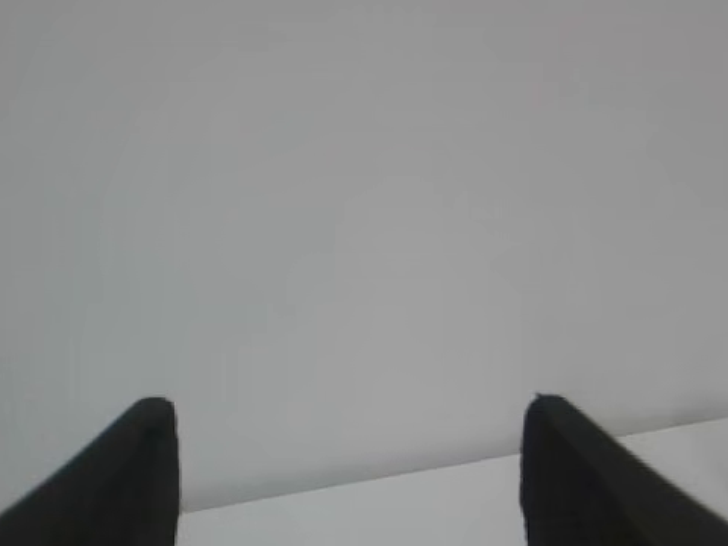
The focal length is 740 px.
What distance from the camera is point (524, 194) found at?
53.9 cm

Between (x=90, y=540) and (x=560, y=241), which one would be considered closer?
(x=90, y=540)

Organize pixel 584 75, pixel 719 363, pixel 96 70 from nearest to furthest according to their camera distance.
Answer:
pixel 96 70
pixel 584 75
pixel 719 363

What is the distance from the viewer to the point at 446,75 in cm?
48.3

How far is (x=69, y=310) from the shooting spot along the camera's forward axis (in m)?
0.517

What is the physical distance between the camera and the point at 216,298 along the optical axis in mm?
534

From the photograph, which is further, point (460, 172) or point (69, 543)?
point (460, 172)

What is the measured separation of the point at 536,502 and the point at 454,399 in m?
0.520

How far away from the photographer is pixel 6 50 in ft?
1.395

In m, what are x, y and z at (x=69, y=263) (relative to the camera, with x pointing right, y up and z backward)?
(-0.200, 0.007, -0.500)

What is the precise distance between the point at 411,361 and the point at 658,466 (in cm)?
21.7

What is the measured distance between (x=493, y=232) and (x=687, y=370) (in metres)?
0.239

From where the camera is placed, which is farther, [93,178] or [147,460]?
[93,178]

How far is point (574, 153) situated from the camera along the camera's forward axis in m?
0.529

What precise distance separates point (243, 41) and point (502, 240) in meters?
0.236

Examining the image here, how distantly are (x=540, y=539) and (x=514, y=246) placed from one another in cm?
46.0

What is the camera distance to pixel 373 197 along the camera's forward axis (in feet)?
1.699

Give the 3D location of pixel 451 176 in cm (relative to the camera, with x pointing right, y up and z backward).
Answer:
(6.1, 6.7, -52.0)

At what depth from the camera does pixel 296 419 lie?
605 millimetres

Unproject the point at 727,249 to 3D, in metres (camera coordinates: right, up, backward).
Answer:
(0.283, 0.019, -0.598)

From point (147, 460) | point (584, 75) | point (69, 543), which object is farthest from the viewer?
point (584, 75)

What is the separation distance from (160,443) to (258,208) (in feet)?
1.331

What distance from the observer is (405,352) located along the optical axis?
0.591 metres
